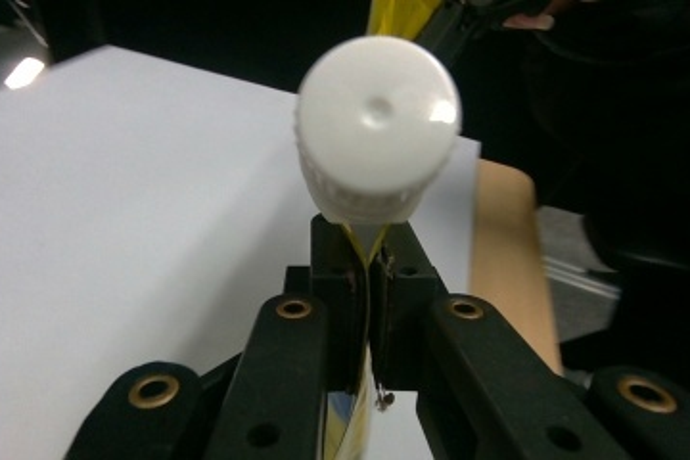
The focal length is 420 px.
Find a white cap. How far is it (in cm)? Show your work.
Location: (378, 125)
Edge pixels: (378, 37), (378, 223)
Apparent size = 223 - 37 = 186 px
True size ~ 3.0 cm
Depth = focal length * true size / apparent size = 420 * 3.0 / 186 = 6.8 cm
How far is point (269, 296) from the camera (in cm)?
27.9
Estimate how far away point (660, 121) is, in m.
0.280
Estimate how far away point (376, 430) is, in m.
0.222
